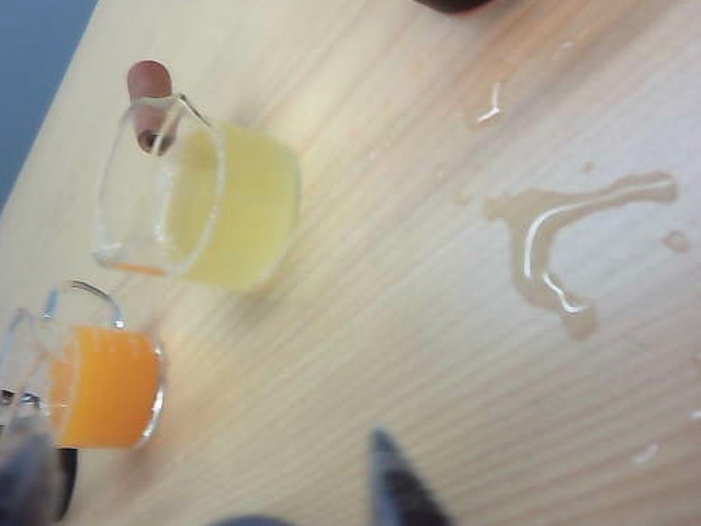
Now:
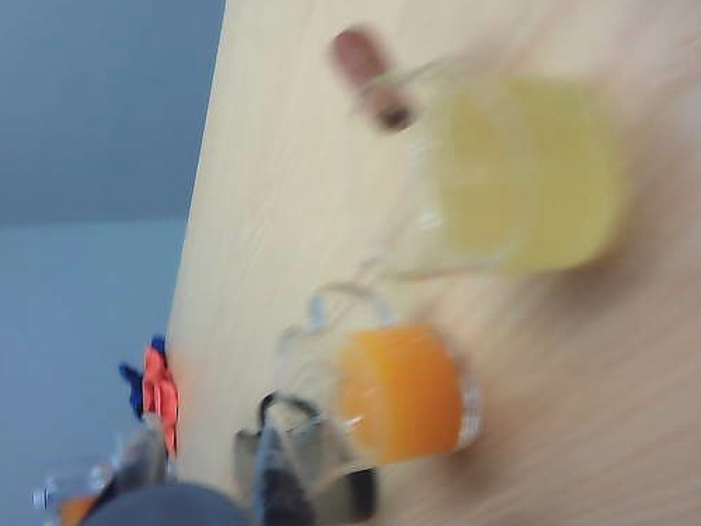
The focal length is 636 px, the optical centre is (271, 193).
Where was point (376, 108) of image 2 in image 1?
[139, 125]
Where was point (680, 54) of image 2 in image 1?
[342, 140]
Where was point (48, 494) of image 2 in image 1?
out of view
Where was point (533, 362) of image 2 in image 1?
[208, 369]
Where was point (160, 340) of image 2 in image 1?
out of view
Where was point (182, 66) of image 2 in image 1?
[52, 79]
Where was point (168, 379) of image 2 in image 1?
out of view
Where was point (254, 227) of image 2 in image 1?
[50, 236]
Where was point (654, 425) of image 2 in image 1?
[262, 420]
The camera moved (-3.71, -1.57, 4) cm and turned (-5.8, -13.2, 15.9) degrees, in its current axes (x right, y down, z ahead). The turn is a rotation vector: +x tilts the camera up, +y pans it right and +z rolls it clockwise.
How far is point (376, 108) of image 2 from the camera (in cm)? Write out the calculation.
Match in image 1: (139, 125)
Lens distortion: small
Corrected for the turn = (139, 125) rotated by (5.8, 13.2, -15.9) degrees = (263, 80)
Shift in x = 263 − 376 = -113 px
Pixels from centre = 263 − 271 = -8 px
Depth = (focal length × move right − pixels from centre × move ahead) / shift = (636 × (-3.71) − (-8) × 4) / (-113) = (-2359.56 − (-32)) / (-113) = -2327.56 / (-113) = 20.6 cm
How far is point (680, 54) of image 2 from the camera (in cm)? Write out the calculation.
Match in image 1: (342, 140)
Lens distortion: small
Corrected for the turn = (342, 140) rotated by (5.8, 13.2, -15.9) degrees = (469, 31)
Shift in x = 469 − 680 = -211 px
Pixels from centre = 469 − 271 = 198 px
Depth = (focal length × move right − pixels from centre × move ahead) / shift = (636 × (-3.71) − 198 × 4) / (-211) = (-2359.56 − 792) / (-211) = -3151.56 / (-211) = 14.9 cm
